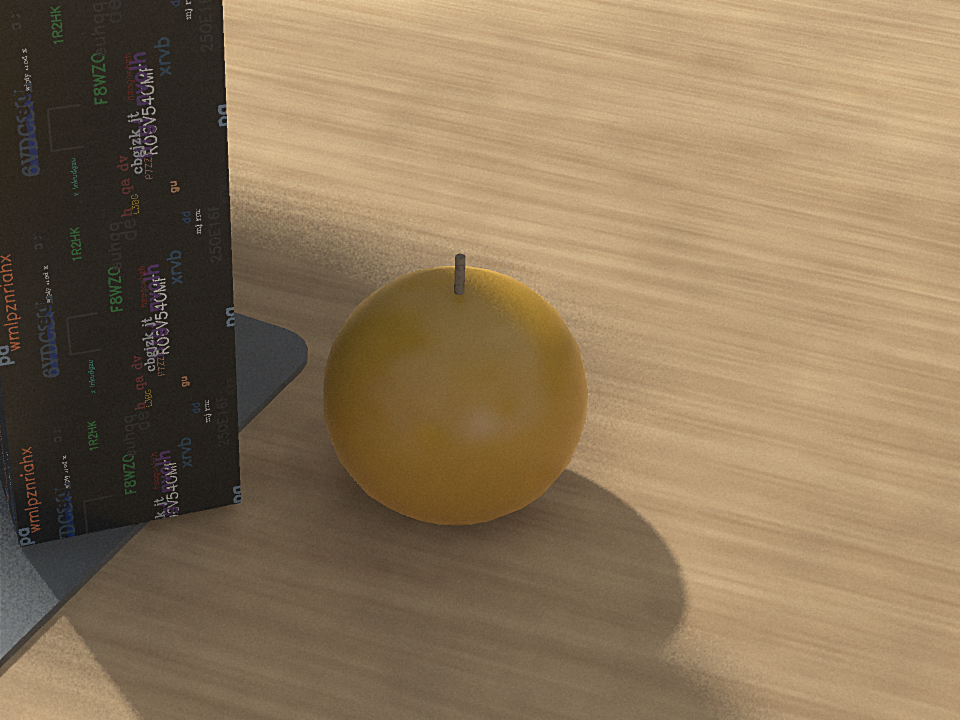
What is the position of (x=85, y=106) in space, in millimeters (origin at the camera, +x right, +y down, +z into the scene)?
(-85, -54, 437)

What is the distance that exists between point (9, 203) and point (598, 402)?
0.184m

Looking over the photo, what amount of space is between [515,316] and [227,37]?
289 millimetres

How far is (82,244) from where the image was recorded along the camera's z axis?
45.6cm

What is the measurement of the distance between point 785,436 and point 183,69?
201 mm

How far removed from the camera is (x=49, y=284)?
1.503ft

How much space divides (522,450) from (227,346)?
74 mm

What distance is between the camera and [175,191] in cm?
45.7

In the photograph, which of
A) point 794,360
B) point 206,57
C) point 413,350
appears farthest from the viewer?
point 794,360

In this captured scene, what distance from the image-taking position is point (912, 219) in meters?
0.648

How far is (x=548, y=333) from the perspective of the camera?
49.1cm

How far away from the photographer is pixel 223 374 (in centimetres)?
48.9

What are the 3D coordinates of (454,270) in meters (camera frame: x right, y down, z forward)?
(-0.006, -0.022, 0.502)

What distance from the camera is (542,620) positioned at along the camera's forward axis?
48.6 cm

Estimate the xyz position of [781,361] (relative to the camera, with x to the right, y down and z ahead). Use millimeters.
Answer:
(86, 0, 580)

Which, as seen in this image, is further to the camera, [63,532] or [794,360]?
[794,360]

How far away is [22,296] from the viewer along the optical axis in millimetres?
457

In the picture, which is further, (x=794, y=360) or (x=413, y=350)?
(x=794, y=360)

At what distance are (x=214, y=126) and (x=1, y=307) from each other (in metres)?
0.063

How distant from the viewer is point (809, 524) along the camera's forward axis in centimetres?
52.0

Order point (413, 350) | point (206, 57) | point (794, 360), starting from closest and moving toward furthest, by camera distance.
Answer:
1. point (206, 57)
2. point (413, 350)
3. point (794, 360)

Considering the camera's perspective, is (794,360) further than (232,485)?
Yes

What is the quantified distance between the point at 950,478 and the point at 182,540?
20.1cm
